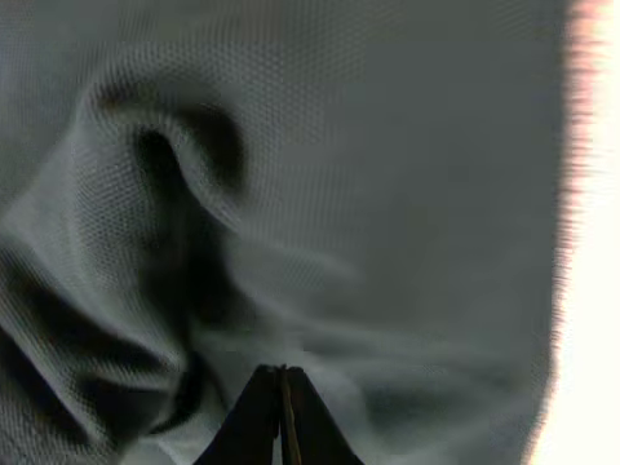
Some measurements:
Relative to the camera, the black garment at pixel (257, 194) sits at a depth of 105 millimetres.
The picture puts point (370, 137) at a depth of 98 millimetres.
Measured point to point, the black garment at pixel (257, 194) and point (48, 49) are 67 millimetres apart.
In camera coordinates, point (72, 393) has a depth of 121 millimetres.
